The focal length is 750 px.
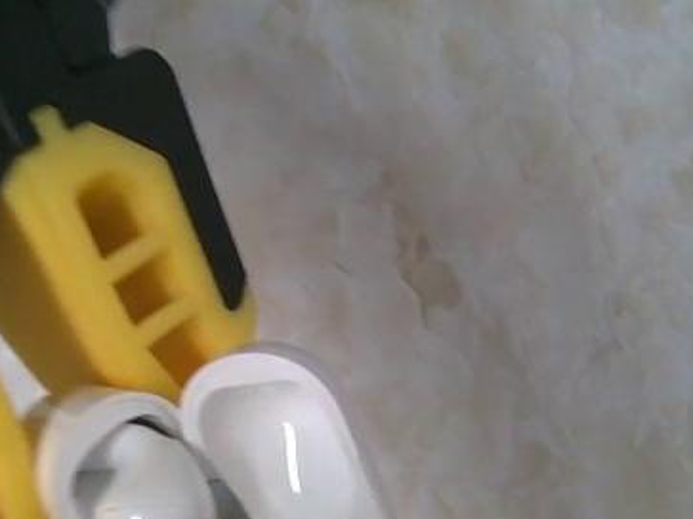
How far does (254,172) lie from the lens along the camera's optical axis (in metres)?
0.353

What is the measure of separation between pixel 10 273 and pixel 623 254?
364mm

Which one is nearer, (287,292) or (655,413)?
(287,292)

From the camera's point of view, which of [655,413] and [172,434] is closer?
[172,434]

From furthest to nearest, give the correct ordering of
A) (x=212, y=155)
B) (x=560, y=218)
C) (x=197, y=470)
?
(x=560, y=218)
(x=212, y=155)
(x=197, y=470)

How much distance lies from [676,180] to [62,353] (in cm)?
39.7

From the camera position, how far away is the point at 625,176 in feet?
1.382

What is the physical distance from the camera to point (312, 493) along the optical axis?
0.096m

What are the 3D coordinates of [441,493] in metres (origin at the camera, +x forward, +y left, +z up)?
(0.361, -0.046, -0.114)

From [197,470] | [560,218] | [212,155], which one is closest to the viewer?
[197,470]

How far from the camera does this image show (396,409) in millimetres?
359

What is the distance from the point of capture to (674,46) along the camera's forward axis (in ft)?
1.456

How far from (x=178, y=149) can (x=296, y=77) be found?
271 millimetres

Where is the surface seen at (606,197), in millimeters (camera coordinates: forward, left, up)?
(415, -137, 32)

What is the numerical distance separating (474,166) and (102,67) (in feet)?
1.018

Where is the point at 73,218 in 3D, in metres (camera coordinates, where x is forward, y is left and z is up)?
(0.094, 0.035, 0.005)

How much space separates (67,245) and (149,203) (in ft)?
0.044

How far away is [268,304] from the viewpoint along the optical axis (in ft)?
1.136

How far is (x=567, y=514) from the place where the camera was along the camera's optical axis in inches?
15.03

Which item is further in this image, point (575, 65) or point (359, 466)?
point (575, 65)

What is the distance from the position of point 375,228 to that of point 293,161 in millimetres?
51

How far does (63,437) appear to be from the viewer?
88 mm

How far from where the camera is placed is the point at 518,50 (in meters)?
0.410
